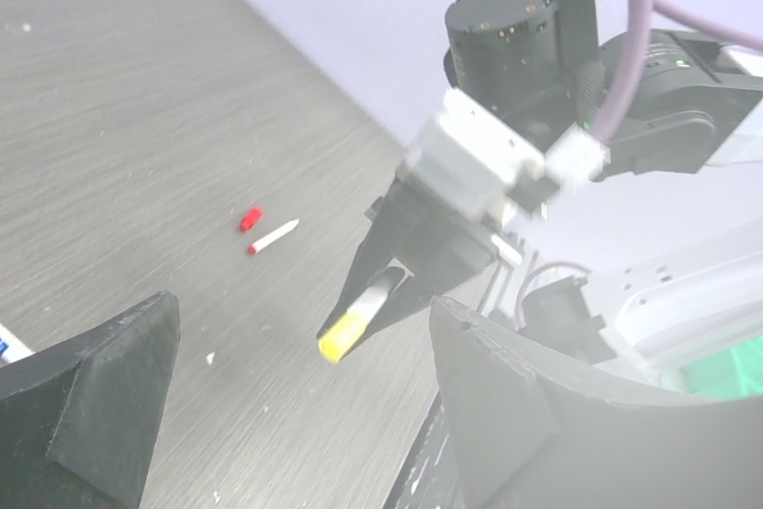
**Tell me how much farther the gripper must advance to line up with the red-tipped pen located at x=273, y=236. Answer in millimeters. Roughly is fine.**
252

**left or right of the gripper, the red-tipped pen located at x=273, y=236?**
left

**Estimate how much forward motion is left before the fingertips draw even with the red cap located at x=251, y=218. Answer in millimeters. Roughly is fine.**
263

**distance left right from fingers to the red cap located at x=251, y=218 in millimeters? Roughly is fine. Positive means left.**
60

